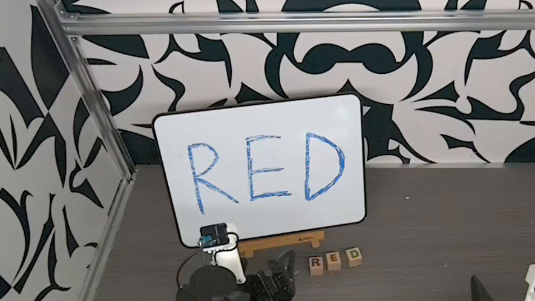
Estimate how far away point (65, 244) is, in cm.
100.6
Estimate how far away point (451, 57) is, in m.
1.031
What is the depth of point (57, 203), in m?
0.960
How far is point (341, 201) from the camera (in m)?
1.011
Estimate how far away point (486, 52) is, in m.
1.024
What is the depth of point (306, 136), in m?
0.947
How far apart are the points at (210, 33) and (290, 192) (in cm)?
38.1
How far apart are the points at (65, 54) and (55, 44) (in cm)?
2.7
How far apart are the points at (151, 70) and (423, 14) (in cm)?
61.5
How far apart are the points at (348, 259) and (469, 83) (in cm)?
50.7
